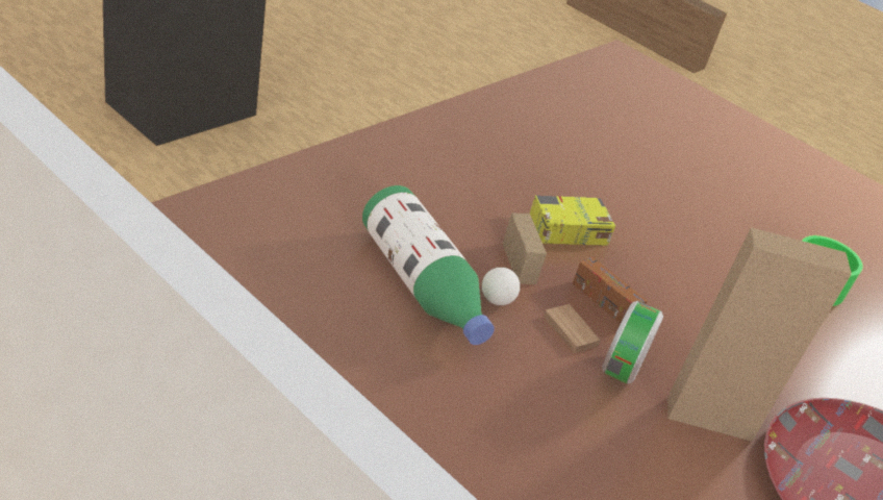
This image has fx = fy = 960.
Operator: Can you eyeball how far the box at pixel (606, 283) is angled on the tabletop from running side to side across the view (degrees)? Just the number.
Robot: 50
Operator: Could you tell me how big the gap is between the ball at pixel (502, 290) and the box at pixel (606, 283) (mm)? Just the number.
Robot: 86
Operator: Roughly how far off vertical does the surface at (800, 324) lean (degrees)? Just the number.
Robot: 0
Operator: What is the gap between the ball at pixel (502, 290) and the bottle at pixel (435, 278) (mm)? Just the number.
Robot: 18
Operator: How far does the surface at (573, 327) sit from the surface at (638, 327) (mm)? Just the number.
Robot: 105
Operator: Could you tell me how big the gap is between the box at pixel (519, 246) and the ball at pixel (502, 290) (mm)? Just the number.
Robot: 22
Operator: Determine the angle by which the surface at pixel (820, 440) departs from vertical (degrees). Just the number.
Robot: 89
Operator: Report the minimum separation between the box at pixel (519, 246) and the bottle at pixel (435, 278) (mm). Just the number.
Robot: 78
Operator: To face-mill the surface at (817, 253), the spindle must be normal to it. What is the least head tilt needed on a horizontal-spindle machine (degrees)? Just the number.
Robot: 90
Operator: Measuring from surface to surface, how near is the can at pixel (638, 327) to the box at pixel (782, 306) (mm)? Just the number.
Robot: 39
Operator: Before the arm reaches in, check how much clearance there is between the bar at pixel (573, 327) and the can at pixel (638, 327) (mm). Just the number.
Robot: 16
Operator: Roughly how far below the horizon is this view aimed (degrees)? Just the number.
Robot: 37
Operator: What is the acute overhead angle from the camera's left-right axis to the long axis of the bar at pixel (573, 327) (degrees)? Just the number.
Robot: 61
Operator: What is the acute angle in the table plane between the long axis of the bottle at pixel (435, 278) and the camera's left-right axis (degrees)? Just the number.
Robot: 61
